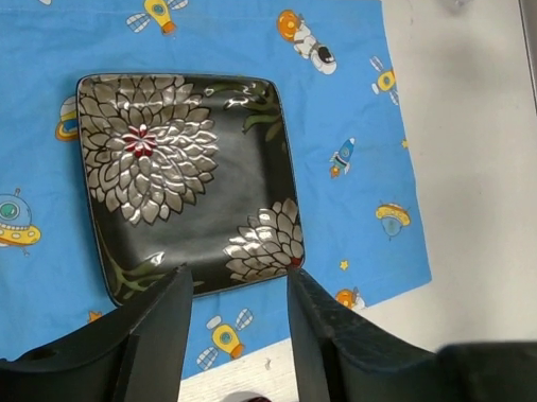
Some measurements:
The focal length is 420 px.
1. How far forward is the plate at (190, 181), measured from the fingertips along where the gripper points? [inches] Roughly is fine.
The forward distance from the fingertips along the approach axis to the plate at (190, 181) is 7 inches.
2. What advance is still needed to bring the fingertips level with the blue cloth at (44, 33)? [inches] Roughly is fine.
The fingertips would come level with the blue cloth at (44, 33) after a forward move of 10 inches.
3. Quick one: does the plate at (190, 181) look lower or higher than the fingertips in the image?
The plate at (190, 181) is higher in the image.
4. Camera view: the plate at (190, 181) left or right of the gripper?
In the photo, the plate at (190, 181) is found to the left of the gripper.
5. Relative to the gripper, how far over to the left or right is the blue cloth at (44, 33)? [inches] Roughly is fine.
Taken left-right from the claw, the blue cloth at (44, 33) is located 6 inches left.
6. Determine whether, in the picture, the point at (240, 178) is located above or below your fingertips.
In the picture, the point at (240, 178) is above the fingertips.
